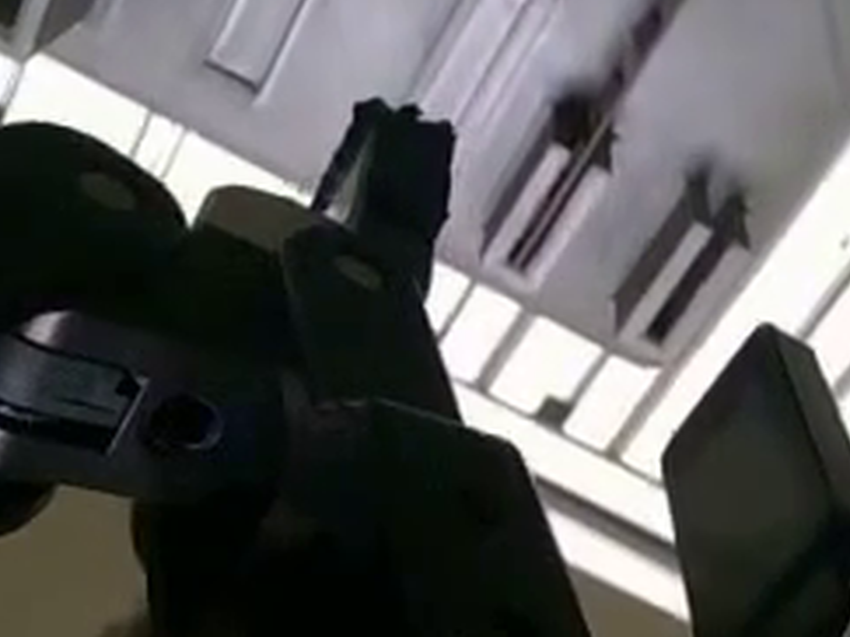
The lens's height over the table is 0.299 metres.
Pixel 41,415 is 0.218 metres above the table.
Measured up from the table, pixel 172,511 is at 0.214 metres.
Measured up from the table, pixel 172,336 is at 0.214 metres.
